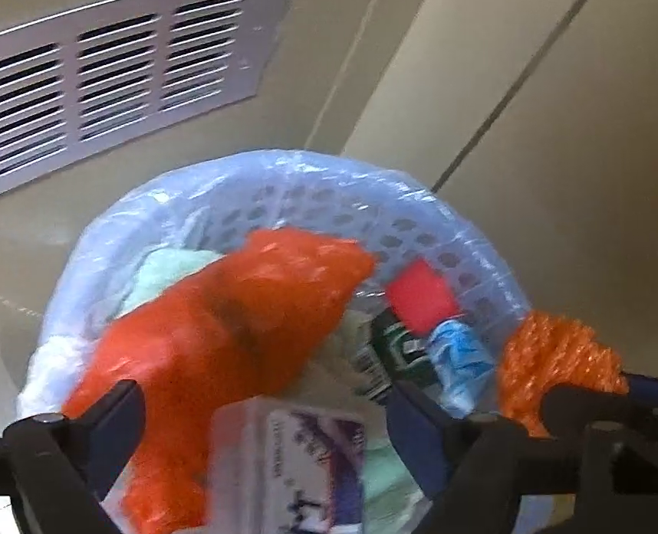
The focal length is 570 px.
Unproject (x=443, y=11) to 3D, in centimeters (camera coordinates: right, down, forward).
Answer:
(6.5, -13.8, 28.7)

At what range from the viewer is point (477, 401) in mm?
282

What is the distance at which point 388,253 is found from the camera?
12.88 inches

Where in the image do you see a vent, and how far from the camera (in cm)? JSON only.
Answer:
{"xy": [14, 113], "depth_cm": 17.4}

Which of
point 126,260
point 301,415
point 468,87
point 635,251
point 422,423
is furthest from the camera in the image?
point 468,87

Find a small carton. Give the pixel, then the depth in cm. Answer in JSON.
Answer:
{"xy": [289, 473], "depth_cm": 20.0}

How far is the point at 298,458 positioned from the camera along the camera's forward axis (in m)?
0.204

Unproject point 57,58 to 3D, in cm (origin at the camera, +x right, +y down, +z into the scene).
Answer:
(-8.9, -7.0, 16.7)

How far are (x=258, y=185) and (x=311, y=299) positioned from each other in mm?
77

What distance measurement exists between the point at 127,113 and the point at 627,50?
22.0cm

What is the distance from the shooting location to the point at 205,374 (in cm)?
20.7

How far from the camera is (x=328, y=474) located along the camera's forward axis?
0.204 m

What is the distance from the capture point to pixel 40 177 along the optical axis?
0.215m

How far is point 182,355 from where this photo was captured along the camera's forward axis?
205 millimetres

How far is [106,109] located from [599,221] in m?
0.239

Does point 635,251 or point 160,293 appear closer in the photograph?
point 160,293

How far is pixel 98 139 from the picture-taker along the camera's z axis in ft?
0.721

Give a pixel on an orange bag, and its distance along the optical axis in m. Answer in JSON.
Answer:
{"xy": [222, 335], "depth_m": 0.213}

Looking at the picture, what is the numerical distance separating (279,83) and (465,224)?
0.407 ft

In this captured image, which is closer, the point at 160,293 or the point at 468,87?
the point at 160,293
